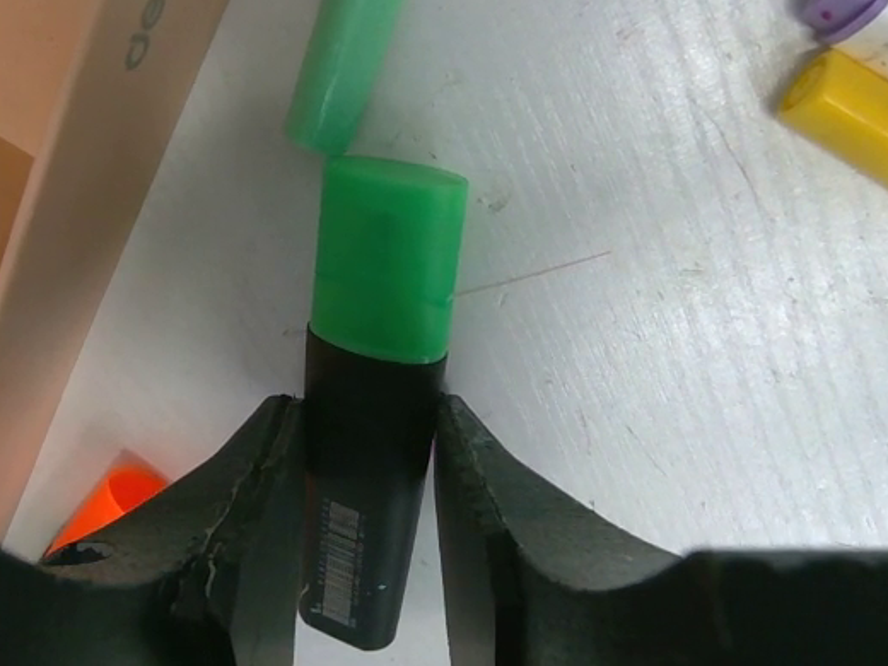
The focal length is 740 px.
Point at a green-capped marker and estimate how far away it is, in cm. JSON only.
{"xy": [393, 204], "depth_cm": 11.5}
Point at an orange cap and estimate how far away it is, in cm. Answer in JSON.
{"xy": [122, 485], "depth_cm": 16.7}
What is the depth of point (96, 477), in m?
0.178
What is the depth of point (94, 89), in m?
0.103
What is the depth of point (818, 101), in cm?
11.1
